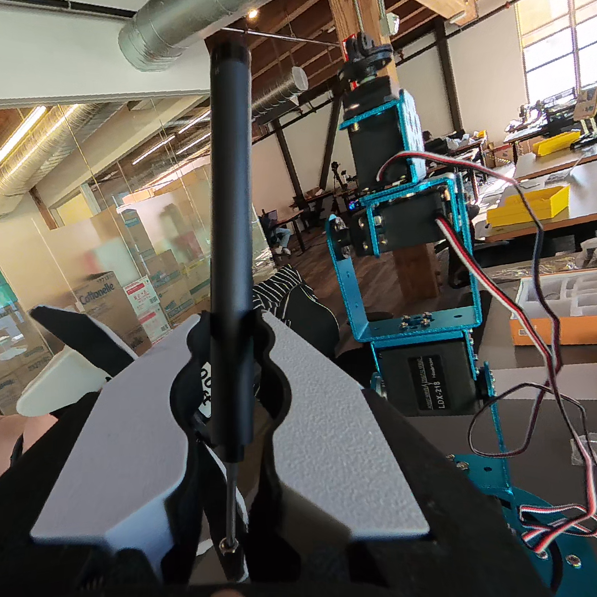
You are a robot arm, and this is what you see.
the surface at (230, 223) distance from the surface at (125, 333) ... 2784 mm
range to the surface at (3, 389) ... 1865 mm
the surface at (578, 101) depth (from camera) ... 4192 mm
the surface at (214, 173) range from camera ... 141 mm
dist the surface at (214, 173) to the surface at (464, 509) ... 123 mm
